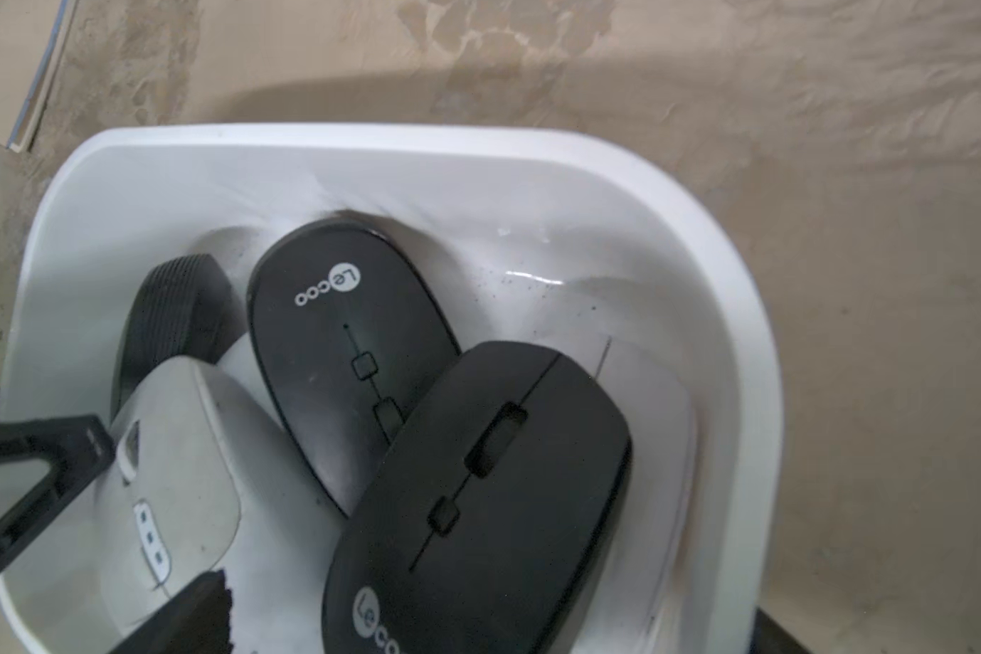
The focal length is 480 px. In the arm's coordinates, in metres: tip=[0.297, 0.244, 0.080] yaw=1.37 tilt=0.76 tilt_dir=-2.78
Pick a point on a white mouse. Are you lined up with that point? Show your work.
White mouse: at (211, 494)
Where the gripper would land if lowered vertically: (460, 605)
Offset right in the picture: about -0.078 m
Offset up in the picture: about 0.014 m
Picture right, in the arm's axes = (cos(yaw), sin(yaw)) = (cos(1.37), sin(1.37)) = (0.199, 0.980)
Picture up, in the arm's axes = (-sin(yaw), cos(yaw)) = (-0.980, 0.199)
Move = offset right * picture right + offset up * picture up = -0.078 * (0.199, 0.980) + 0.014 * (-0.980, 0.199) = (-0.029, -0.074) m
Goal = tip + move = (0.297, 0.244) + (-0.029, -0.074) = (0.268, 0.170) m
Length of the move = sqrt((-0.029)^2 + (-0.074)^2) = 0.079 m
Lined up (within 0.02 m)? 0.079 >= 0.02, so no
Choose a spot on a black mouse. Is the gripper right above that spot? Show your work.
Black mouse: at (353, 344)
Where the gripper would land if lowered vertically: (460, 605)
Offset right in the picture: about -0.049 m
Offset up in the picture: about 0.054 m
Picture right, in the arm's axes = (cos(yaw), sin(yaw)) = (cos(1.37), sin(1.37)) = (0.199, 0.980)
Picture up, in the arm's axes = (-sin(yaw), cos(yaw)) = (-0.980, 0.199)
Move = offset right * picture right + offset up * picture up = -0.049 * (0.199, 0.980) + 0.054 * (-0.980, 0.199) = (-0.063, -0.037) m
Goal = tip + move = (0.297, 0.244) + (-0.063, -0.037) = (0.234, 0.207) m
Length of the move = sqrt((-0.063)^2 + (-0.037)^2) = 0.073 m
Lined up (within 0.02 m)? 0.073 >= 0.02, so no
